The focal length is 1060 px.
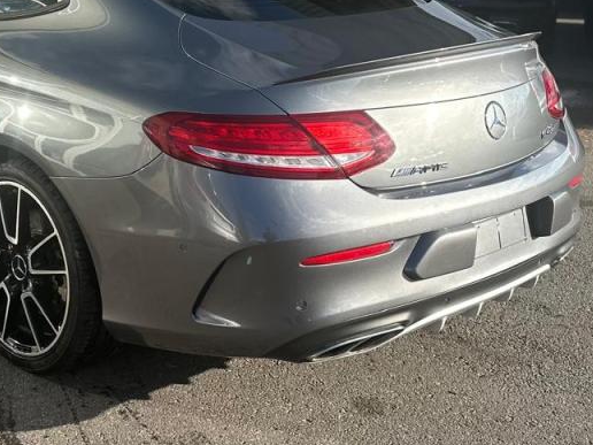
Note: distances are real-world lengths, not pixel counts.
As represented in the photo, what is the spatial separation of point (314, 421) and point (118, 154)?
108 centimetres

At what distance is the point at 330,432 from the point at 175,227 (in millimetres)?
882

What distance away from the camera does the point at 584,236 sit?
210 inches

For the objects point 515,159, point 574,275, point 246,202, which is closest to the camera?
point 246,202

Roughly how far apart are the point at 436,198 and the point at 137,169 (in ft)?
2.87

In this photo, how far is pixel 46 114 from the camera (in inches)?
125

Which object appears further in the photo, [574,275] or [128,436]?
[574,275]

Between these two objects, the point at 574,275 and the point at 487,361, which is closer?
the point at 487,361

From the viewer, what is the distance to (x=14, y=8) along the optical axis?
348 centimetres

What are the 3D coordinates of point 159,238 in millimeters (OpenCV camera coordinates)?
(-386, 46, 2976)

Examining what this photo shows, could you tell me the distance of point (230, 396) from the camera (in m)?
3.55

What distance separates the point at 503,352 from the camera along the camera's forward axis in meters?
4.03

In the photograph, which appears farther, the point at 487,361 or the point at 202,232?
the point at 487,361

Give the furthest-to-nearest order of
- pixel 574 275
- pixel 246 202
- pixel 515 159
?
pixel 574 275, pixel 515 159, pixel 246 202

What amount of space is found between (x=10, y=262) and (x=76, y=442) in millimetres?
649

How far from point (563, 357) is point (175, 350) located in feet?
5.16

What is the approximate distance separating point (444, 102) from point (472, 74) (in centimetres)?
20

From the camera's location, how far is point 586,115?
8.00 m

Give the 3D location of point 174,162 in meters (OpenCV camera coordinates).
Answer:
(-0.34, -0.16, 2.92)

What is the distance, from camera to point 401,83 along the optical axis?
125 inches

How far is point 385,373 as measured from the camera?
3801mm

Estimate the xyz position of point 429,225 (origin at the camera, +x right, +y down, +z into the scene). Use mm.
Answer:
(372, 7, 3143)

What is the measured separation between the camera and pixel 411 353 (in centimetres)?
397
